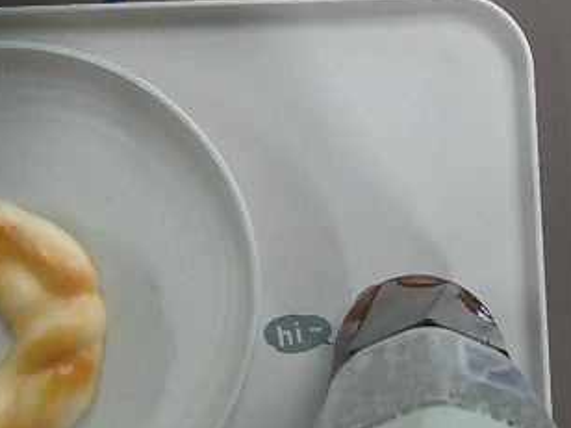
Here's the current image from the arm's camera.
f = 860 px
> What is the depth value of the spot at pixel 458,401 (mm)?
Its depth is about 216 mm.
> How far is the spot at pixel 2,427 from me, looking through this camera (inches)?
Looks like 13.7 in.
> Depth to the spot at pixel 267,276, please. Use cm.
The camera is 37.0 cm from the spot at pixel 267,276.
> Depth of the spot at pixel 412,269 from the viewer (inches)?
Roughly 14.4 in from the viewpoint.
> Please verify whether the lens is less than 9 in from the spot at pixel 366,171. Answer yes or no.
no
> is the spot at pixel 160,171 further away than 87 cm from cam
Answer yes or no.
no
